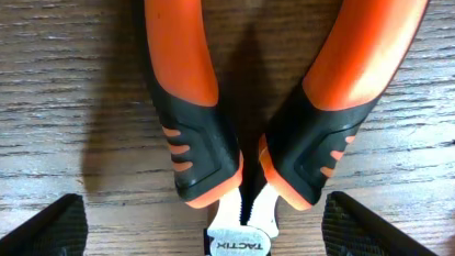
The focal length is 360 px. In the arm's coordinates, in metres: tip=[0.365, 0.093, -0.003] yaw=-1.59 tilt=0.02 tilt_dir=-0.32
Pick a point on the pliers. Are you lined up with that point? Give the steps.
Pliers: at (311, 129)
Where the gripper would land: (203, 211)
Error right in the picture: about 0.022 m
Error up in the picture: about 0.031 m
Picture right, in the arm's axes = (cos(yaw), sin(yaw)) = (cos(-1.59), sin(-1.59)) = (-0.019, -1.000)
Picture up, in the arm's axes = (-sin(yaw), cos(yaw)) = (1.000, -0.019)
Move = error right * picture right + error up * picture up = 0.022 * (-0.019, -1.000) + 0.031 * (1.000, -0.019) = (0.031, -0.023) m
New position = tip + move = (0.365, 0.093) + (0.031, -0.023) = (0.396, 0.070) m
Length of the move = sqrt(0.031^2 + (-0.023)^2) = 0.039 m
Lined up (within 0.02 m)? 0.039 >= 0.02, so no
